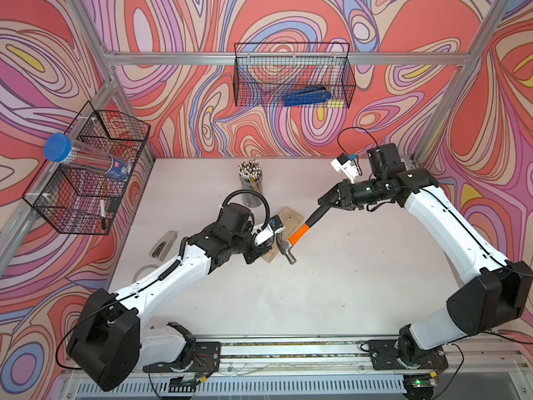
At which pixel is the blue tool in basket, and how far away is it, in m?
(304, 95), 0.837 m
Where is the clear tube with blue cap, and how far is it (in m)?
(59, 147), 0.631 m
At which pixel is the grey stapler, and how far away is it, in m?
(160, 248), 0.926 m
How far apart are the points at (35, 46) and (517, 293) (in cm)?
109.3
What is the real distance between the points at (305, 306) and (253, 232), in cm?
31.2
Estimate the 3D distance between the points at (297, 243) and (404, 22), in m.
0.743
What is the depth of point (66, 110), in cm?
75.8
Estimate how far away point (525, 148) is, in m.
0.730
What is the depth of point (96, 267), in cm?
88.9
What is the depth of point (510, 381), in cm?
72.1
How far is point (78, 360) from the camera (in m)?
0.424
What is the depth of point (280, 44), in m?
0.907
